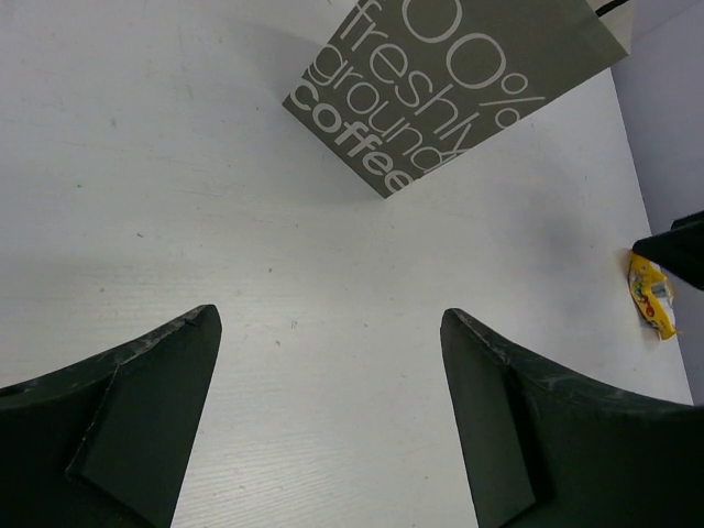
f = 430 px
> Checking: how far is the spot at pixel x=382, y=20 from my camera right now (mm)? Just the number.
270
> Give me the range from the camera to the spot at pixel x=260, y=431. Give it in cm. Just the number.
30.1
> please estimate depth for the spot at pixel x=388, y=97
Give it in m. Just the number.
0.314
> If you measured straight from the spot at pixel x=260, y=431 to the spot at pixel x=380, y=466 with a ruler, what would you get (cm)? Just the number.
10.7
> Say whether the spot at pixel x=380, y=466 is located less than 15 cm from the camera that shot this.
no
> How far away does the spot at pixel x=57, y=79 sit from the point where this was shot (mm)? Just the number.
284
